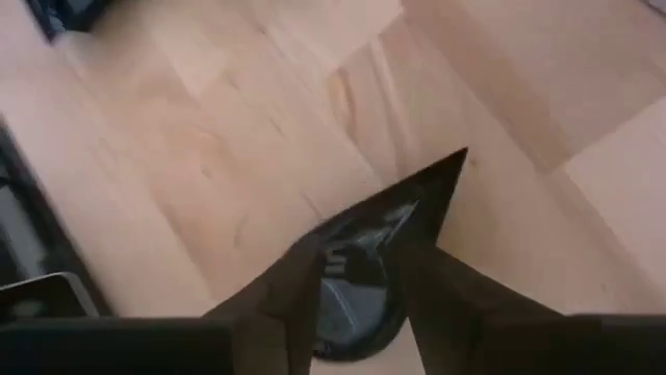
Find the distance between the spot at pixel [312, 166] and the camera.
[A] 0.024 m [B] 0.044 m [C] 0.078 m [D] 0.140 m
[D] 0.140 m
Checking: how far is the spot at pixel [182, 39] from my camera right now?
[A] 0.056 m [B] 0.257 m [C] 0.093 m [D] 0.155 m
[D] 0.155 m
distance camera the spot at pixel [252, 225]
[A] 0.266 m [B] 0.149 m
[B] 0.149 m
